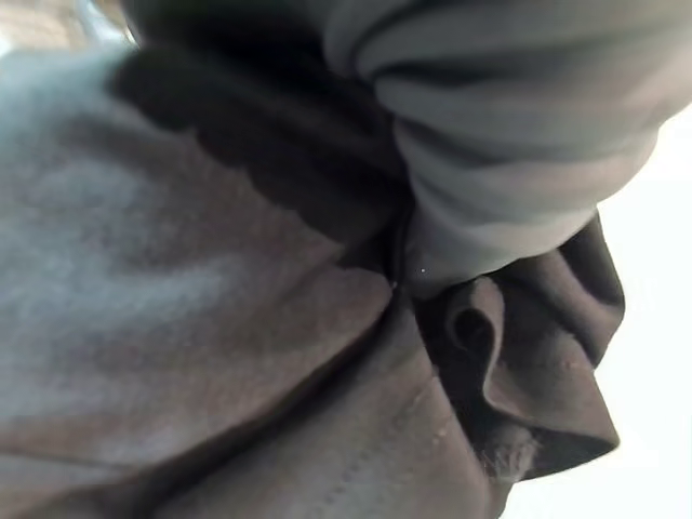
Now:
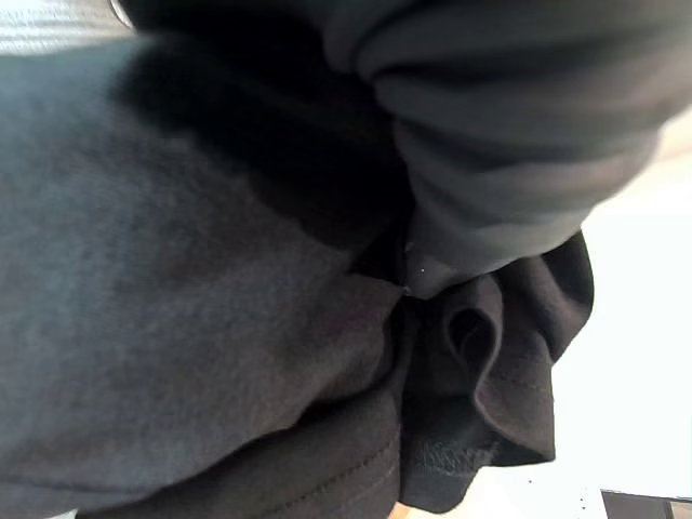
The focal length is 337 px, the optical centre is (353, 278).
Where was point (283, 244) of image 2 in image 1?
moved
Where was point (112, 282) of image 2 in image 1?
moved
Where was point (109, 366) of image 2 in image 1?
moved
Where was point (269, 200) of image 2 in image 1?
moved
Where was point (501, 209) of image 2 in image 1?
on the gripper
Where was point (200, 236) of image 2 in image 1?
moved
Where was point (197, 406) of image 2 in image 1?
moved
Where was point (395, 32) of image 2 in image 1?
on the gripper
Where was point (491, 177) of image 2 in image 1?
on the gripper
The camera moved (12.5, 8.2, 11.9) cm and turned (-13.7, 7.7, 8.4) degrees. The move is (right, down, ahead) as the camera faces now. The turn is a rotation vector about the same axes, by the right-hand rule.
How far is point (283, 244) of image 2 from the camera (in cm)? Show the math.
Match in image 1: it moved, so can't triangulate
Estimated depth ≈ 7.4 cm
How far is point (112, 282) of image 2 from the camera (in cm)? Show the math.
Match in image 1: it moved, so can't triangulate
Estimated depth ≈ 6.2 cm
